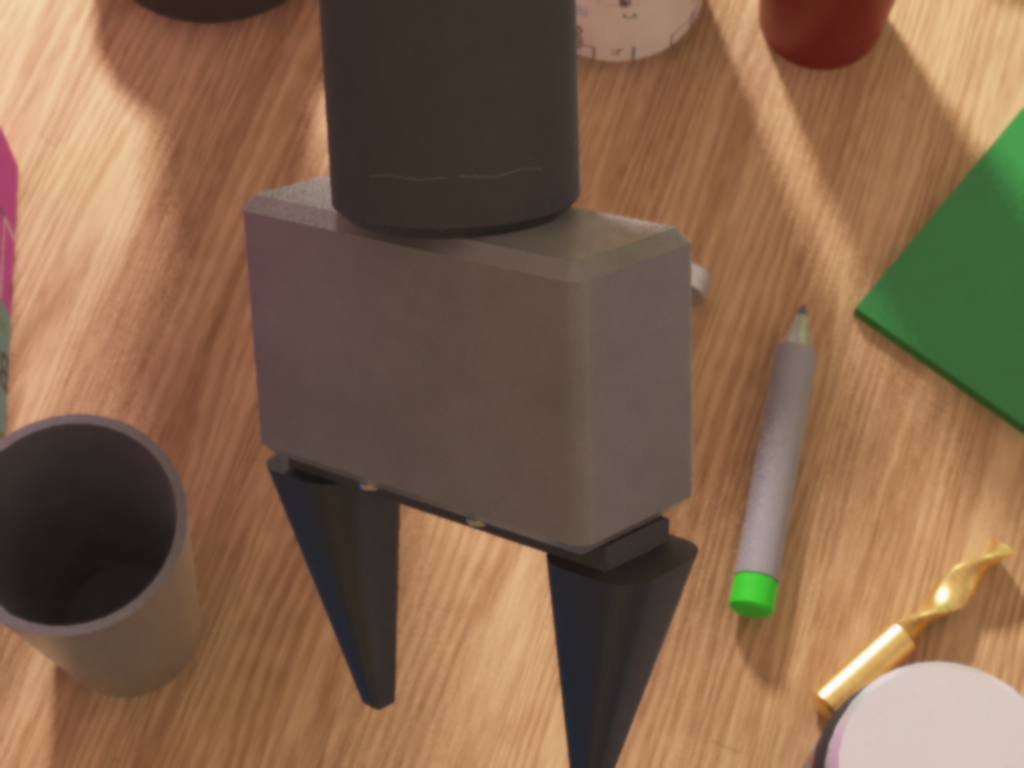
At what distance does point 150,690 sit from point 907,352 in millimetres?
285

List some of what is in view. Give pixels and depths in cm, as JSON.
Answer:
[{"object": "marker", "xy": [774, 472], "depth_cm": 69.9}]

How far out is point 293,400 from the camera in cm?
48.0

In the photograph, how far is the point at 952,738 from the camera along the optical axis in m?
0.56

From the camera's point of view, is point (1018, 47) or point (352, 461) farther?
point (1018, 47)

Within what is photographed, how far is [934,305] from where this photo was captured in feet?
2.41

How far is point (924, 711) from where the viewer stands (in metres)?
0.56

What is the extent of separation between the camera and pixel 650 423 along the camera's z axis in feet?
1.43

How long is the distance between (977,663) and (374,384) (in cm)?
30.8

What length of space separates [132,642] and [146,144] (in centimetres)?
22.6

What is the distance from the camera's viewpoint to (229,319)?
73.9 centimetres

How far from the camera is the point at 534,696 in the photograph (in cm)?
68.4

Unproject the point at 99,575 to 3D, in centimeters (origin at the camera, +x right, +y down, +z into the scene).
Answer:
(-13.8, 6.4, 69.6)

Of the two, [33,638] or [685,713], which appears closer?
[33,638]

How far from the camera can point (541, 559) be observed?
2.305 ft

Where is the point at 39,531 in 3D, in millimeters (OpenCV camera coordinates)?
(-148, 46, 651)

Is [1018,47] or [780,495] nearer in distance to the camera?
[780,495]

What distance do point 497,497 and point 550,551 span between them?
0.058 ft
